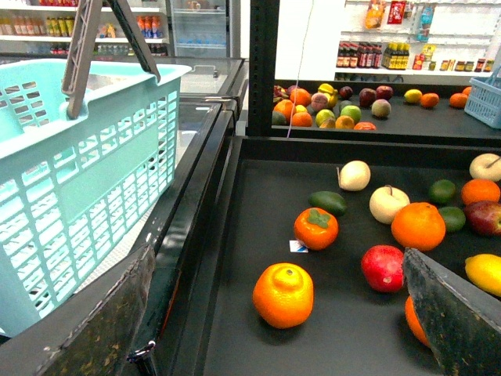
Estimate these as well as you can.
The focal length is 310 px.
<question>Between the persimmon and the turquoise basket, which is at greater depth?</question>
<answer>The persimmon.</answer>
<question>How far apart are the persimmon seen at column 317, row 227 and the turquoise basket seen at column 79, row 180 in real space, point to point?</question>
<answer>Roughly 42.9 cm.</answer>
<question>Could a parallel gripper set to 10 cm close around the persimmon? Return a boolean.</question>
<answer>True</answer>
